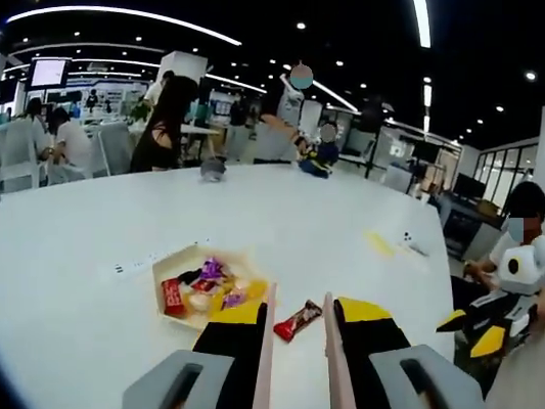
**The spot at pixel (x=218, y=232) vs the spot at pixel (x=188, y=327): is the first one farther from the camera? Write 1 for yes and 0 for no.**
1

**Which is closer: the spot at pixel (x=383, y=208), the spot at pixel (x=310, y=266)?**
The spot at pixel (x=310, y=266).

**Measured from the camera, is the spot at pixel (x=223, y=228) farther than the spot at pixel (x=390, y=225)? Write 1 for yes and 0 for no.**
0

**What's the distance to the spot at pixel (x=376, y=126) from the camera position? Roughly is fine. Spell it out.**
One hundred eighty centimetres.

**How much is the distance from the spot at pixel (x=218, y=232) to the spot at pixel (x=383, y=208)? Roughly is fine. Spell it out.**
Ninety centimetres.

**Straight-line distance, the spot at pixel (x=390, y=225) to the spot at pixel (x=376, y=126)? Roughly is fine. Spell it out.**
One hundred thirty-eight centimetres.

